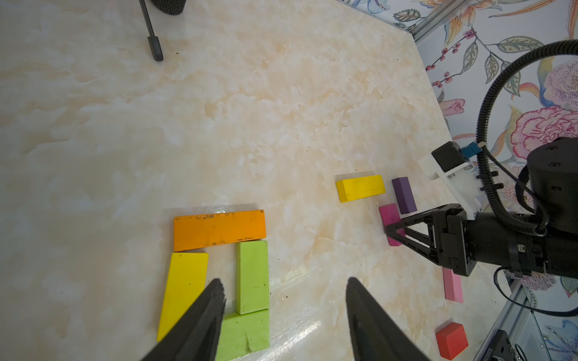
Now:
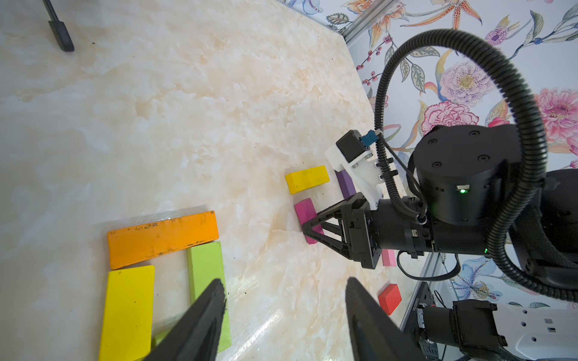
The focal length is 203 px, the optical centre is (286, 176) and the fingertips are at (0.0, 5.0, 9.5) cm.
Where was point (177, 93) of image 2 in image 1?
[239, 96]
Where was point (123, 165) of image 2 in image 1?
[191, 160]
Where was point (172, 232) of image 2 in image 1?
[225, 225]
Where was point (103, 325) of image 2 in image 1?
[164, 300]
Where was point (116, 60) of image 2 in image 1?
[193, 67]
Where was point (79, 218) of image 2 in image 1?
[154, 202]
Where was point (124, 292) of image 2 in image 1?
[182, 273]
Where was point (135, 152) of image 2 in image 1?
[201, 148]
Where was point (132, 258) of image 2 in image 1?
[191, 244]
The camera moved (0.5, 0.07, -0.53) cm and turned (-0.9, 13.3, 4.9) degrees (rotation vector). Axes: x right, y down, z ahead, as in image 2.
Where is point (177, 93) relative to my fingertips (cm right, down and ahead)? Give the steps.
Match in image 1: (239, 96)
Lens distortion: small
With the camera's turn undone = (239, 96) rotated by (0.9, -13.3, -4.9) degrees = (177, 92)
Shift in y = 92 - 93 = -1 px, too small to triangulate
Depth by eye ~ 24.3 cm
Right of the camera ~ -13.1 cm
Down from the camera ~ -9.3 cm
Offset = (right, down, depth) - fingertips = (-13.1, -9.3, 24.3) - (0.0, 5.0, 9.5) = (-13.1, -14.3, 14.8) cm
Is that point where the fingertips would close? no
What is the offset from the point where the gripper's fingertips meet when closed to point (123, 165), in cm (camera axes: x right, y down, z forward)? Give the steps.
Match in image 1: (191, 160)
Lens distortion: small
With the camera's turn undone = (191, 160) rotated by (0.9, -13.3, -4.9) degrees = (124, 166)
Shift in x = 124 - 123 = 1 px, too small to triangulate
Depth by eye ~ 18.8 cm
Right of the camera = (x - centre x) * depth / focal length = (123 - 286) * 18.8 / 203 = -15.1 cm
Down from the camera = (y - centre y) * depth / focal length = (165 - 176) * 18.8 / 203 = -1.0 cm
Offset = (right, down, depth) - fingertips = (-15.1, -1.0, 18.8) - (0.0, 5.0, 9.5) = (-15.1, -6.0, 9.3) cm
Is that point where the fingertips would close? no
